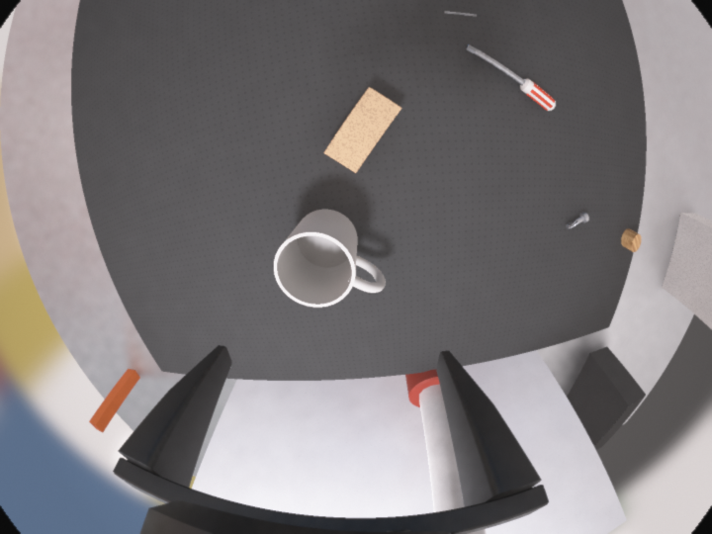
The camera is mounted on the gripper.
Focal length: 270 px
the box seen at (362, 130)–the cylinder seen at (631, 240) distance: 18 inches
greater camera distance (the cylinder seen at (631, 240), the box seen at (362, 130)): the cylinder
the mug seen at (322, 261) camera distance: 13 inches
